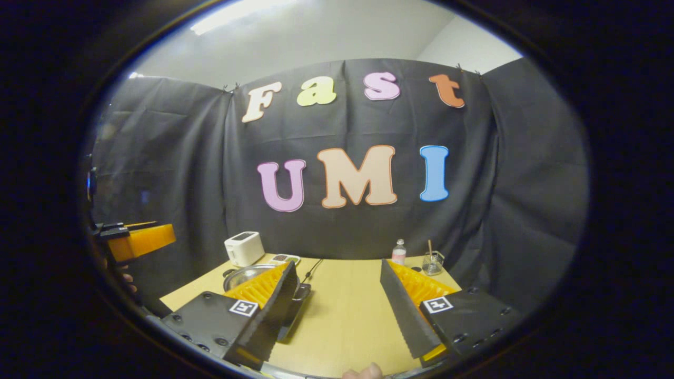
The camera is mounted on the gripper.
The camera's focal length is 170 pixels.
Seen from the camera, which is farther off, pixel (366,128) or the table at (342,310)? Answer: pixel (366,128)
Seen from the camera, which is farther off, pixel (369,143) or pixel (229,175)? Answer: pixel (229,175)
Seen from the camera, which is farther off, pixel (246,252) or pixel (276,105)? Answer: pixel (276,105)
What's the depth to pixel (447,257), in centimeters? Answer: 73.4 centimeters
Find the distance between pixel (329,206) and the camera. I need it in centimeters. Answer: 79.9 centimeters
